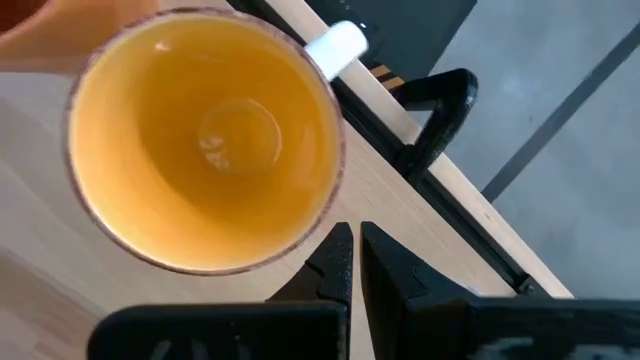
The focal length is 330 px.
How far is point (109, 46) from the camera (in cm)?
9.3
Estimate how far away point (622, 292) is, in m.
1.39
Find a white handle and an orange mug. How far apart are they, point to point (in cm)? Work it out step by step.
White handle: pixel (341, 45), depth ~ 12.5 cm
Orange mug: pixel (163, 149), depth ~ 13.4 cm
Gap across the image ~ 8.3 cm
Depth gap = 13.4 - 12.5 = 0.9 cm
Straight-line distance = sqrt(gap across the image**2 + depth gap**2) = sqrt(8.3**2 + 0.9**2) = 8.3 cm
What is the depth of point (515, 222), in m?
1.25
